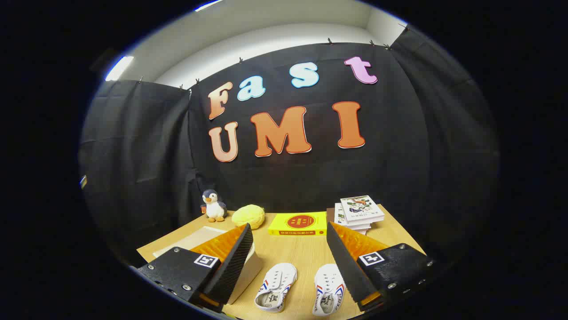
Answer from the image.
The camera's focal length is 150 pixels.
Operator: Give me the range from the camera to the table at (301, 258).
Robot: About 395 millimetres.
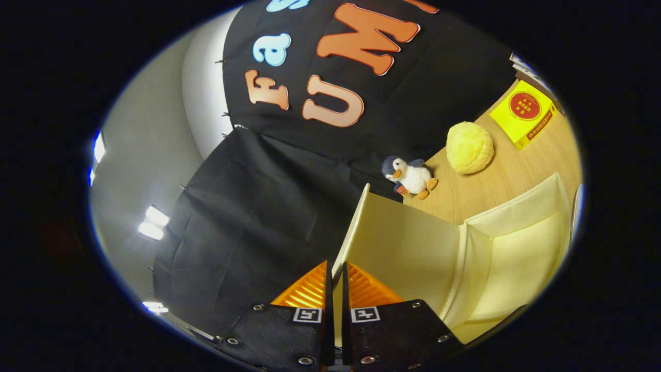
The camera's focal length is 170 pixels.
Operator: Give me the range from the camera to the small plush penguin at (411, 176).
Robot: About 574 millimetres.
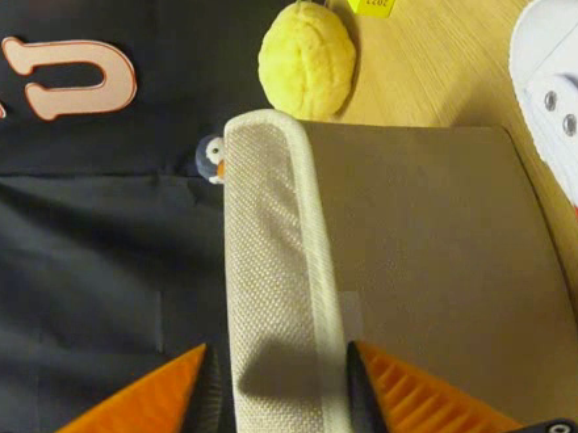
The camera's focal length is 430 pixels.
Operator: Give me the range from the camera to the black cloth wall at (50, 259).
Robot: About 1088 millimetres.
